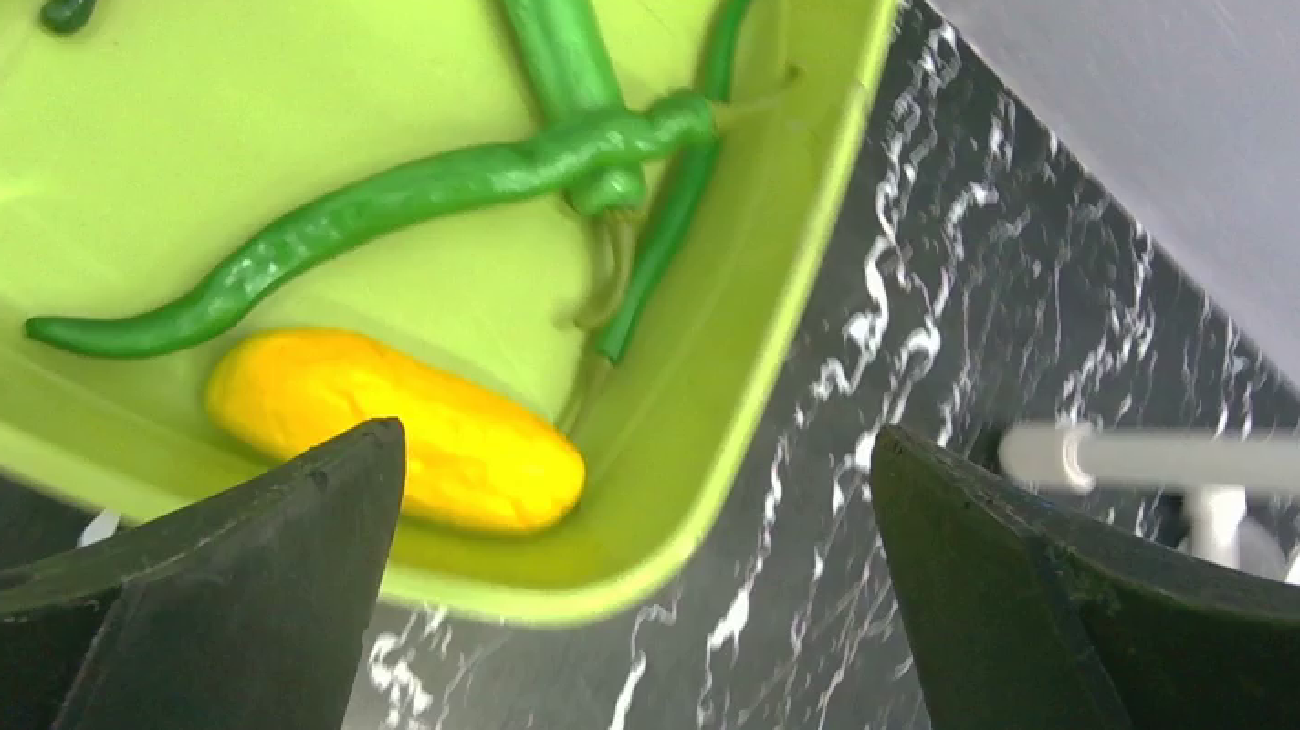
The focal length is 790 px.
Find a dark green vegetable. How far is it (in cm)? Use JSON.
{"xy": [486, 176], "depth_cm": 28.0}
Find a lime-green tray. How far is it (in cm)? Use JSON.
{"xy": [293, 57], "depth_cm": 28.1}
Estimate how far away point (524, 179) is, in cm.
28.5
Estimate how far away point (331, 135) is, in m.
0.285
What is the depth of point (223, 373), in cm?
23.7
